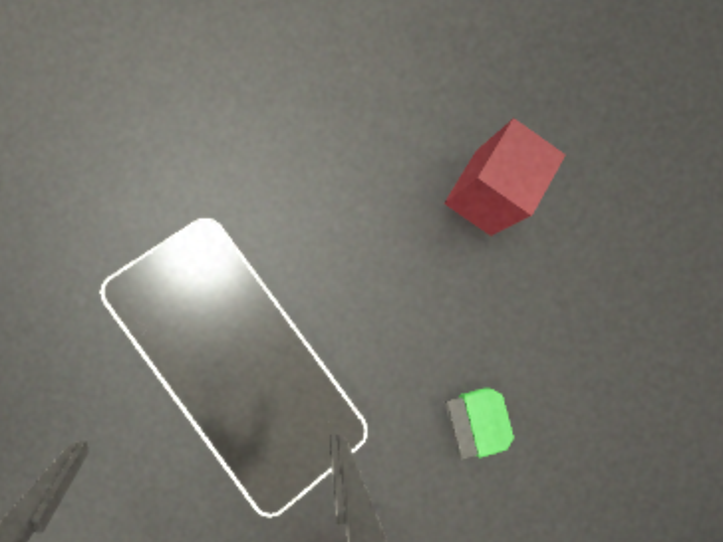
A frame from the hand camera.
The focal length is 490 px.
Check whether the surface at (718,382) lies at a greater depth than the surface at (145,298). Answer in JSON.
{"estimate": true}

Where along the depth axis is the plug at (479,423), counting from the camera in mm? Answer in JSON.
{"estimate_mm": 284}

Could you work out the distance between the phone at (233,364) and the plug at (479,423) in mm? Answer in JSON.
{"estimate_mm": 142}

How far from the camera would you say the phone at (233,364) is in mm? Answer in JSON.
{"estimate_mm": 254}

